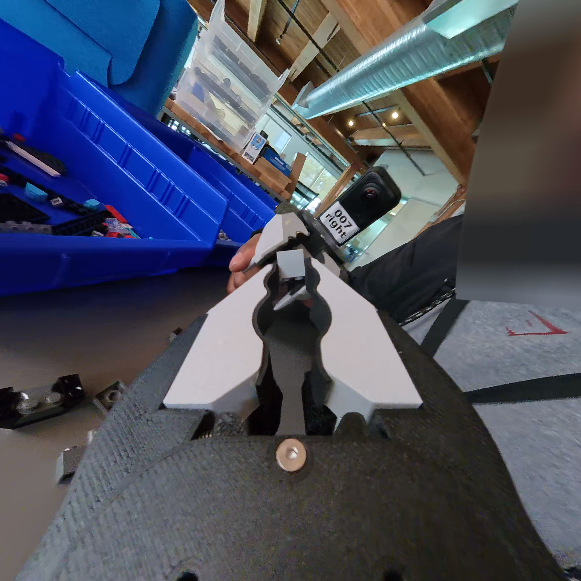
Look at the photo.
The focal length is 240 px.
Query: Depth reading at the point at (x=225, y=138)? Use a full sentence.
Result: The z-distance from the camera to the point at (x=225, y=138) is 139.5 cm.
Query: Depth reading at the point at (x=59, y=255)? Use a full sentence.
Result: The z-distance from the camera to the point at (x=59, y=255) is 13.6 cm.
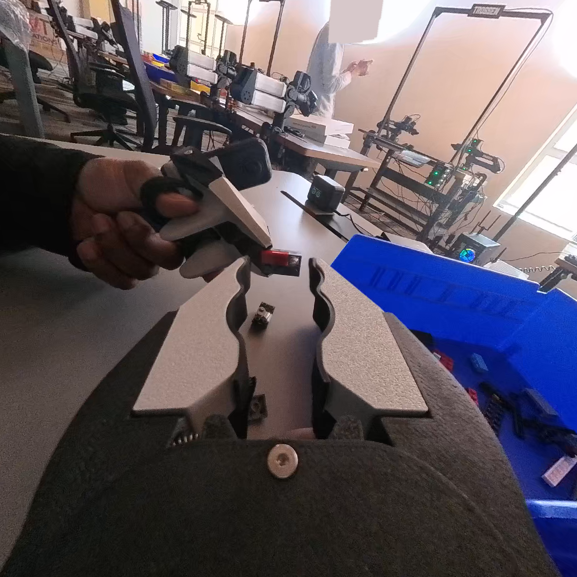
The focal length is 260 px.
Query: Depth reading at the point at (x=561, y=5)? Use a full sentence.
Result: The z-distance from the camera to the point at (x=561, y=5) is 232.7 cm.
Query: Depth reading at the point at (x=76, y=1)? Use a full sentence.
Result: The z-distance from the camera to the point at (x=76, y=1) is 410.5 cm.
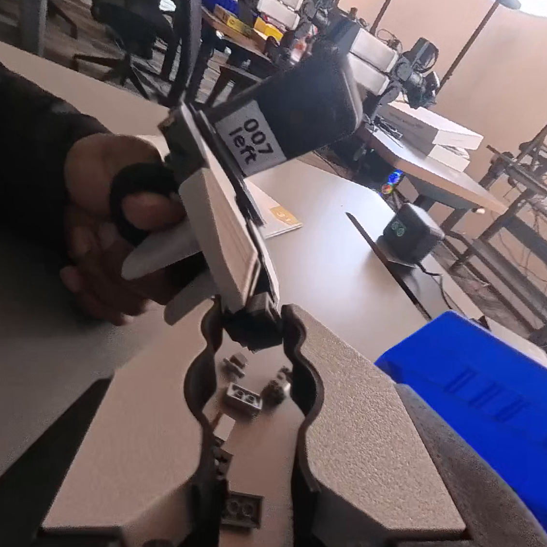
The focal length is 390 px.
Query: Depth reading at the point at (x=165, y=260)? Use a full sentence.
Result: The z-distance from the camera to the point at (x=165, y=260) is 16.5 cm.
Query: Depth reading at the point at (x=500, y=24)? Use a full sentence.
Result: The z-distance from the camera to the point at (x=500, y=24) is 397.8 cm.
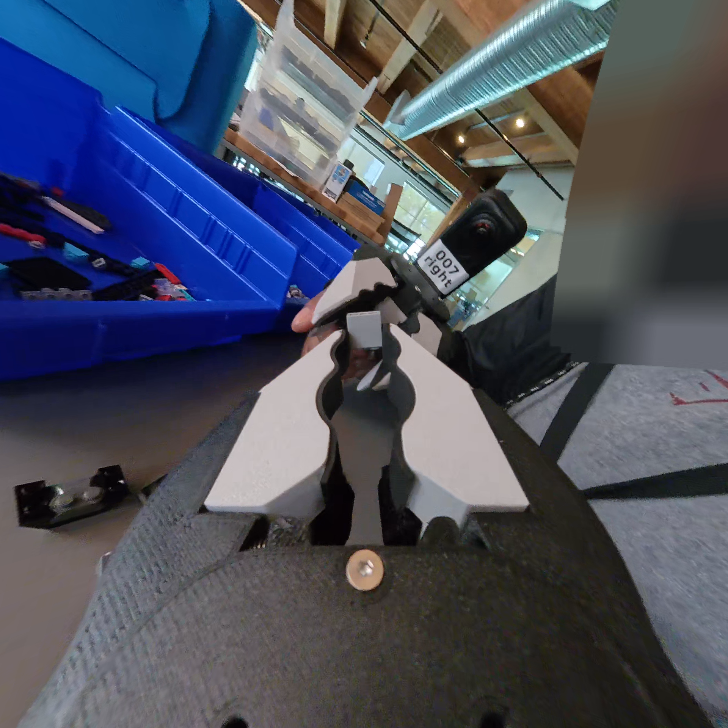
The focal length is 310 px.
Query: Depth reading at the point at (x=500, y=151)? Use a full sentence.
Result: The z-distance from the camera to the point at (x=500, y=151) is 498.4 cm.
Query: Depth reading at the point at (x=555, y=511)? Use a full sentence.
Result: The z-distance from the camera to the point at (x=555, y=511) is 6.3 cm.
